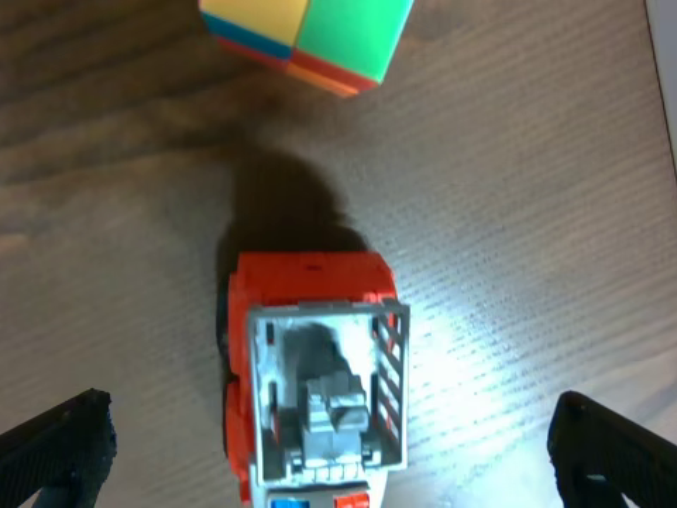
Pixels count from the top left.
Prompt: Of the two, point (453, 201) and the multicoloured cube at (309, 34), which is closest to the camera? Return JSON.
Response: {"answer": "multicoloured cube at (309, 34)"}

Prompt: Check which of point (216, 158) and point (309, 20) is farther from the camera. Return JSON.
Response: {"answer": "point (216, 158)"}

Prompt: What distance separates point (483, 51) from the camera in m? Return JSON.
Response: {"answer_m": 0.172}

Prompt: In three-dimensional space, how far apart are point (309, 20) and the multicoloured cube at (309, 34) in m? Return JSON.
Response: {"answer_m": 0.003}

Prompt: How far is point (490, 352) from where the picture was taken in m? Return JSON.
Response: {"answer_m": 0.207}

